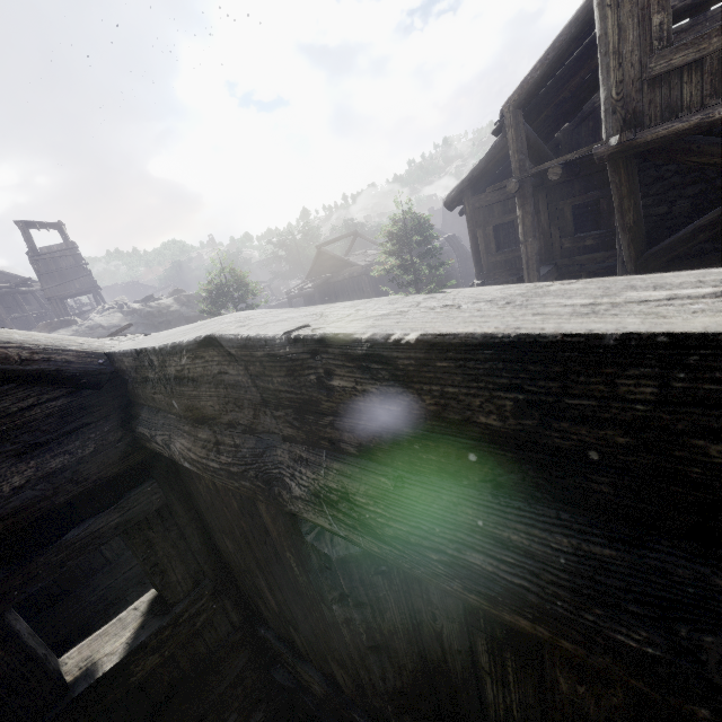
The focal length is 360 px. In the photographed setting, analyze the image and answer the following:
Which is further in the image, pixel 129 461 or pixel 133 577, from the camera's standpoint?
pixel 133 577

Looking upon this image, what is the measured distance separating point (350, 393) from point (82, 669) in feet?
11.4

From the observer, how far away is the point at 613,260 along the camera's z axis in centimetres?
1068

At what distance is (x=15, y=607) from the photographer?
400cm

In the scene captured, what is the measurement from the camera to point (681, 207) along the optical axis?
756cm

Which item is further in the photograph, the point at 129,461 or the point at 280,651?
the point at 280,651

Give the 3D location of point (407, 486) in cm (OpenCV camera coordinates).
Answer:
(12, 32, 91)

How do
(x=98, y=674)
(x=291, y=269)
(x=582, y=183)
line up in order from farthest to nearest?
(x=291, y=269), (x=582, y=183), (x=98, y=674)

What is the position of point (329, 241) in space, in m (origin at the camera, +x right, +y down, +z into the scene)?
(-2.88, -11.04, 33.50)

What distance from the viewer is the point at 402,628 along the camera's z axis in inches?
58.4

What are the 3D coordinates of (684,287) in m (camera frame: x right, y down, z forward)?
(0.56, -0.13, 0.63)

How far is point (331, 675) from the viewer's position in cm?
266

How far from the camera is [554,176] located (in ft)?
27.8

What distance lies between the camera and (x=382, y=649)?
1549 millimetres

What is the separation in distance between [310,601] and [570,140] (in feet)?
57.1

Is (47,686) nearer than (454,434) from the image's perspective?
No

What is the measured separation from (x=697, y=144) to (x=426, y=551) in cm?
856

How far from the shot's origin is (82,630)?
174 inches

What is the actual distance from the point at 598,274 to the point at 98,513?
15.3 meters

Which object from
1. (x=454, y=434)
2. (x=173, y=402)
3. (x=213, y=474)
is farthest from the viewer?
(x=173, y=402)

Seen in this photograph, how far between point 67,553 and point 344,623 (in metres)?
1.98

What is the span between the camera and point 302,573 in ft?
6.68

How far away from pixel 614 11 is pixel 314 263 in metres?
30.2
